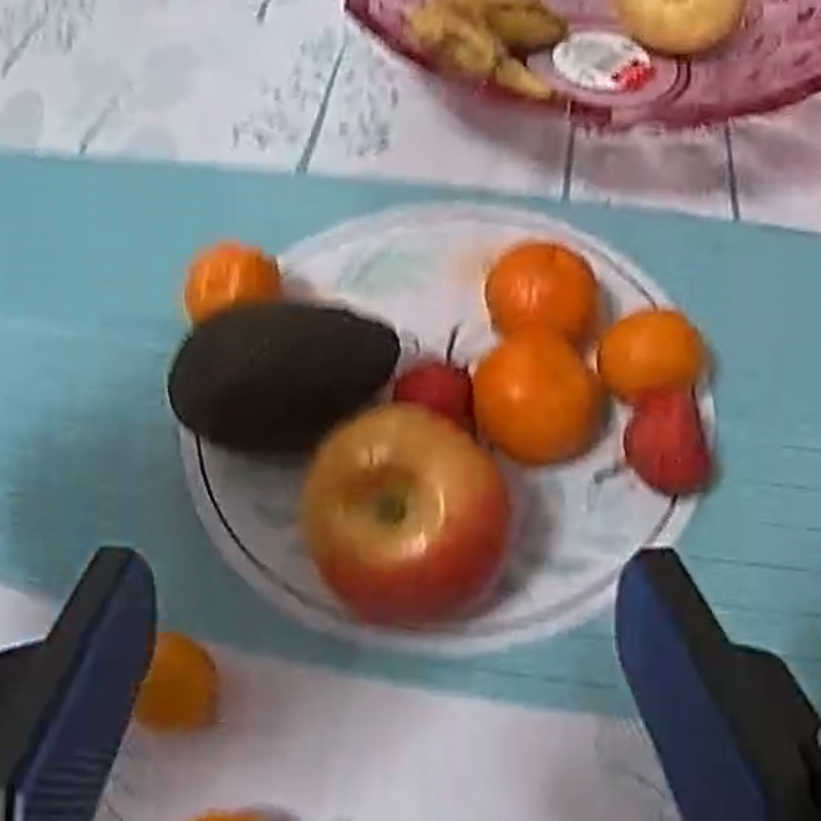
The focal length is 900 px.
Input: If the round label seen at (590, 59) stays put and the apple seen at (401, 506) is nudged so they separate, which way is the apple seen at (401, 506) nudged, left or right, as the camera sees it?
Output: left
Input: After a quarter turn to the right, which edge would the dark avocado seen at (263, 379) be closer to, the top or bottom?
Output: top
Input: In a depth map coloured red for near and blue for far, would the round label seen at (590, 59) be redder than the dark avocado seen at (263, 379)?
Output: no
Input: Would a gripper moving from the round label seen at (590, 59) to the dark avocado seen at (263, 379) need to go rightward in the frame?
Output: no
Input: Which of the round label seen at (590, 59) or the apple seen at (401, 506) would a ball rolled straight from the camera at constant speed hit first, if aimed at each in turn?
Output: the apple
